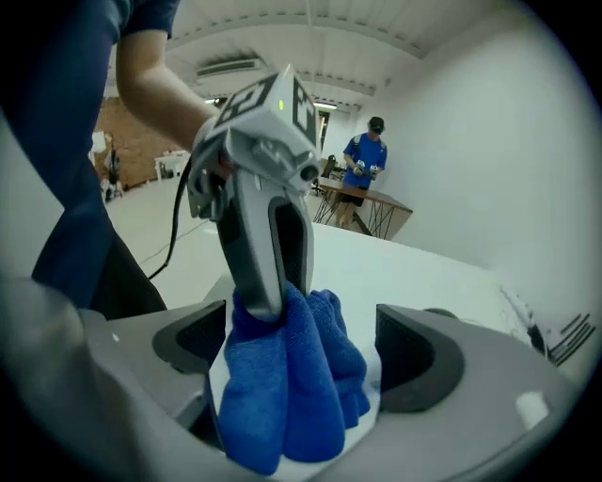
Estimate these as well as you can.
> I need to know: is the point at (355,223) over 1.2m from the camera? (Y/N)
Y
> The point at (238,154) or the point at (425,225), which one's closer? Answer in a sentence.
It's the point at (238,154).
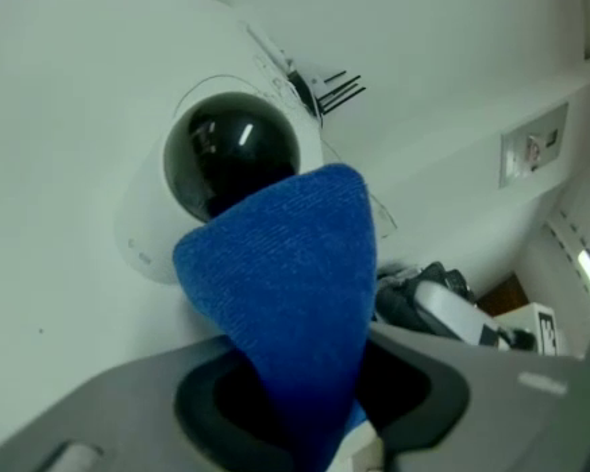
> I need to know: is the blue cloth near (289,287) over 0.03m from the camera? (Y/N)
Y
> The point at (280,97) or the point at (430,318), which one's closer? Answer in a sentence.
It's the point at (430,318).
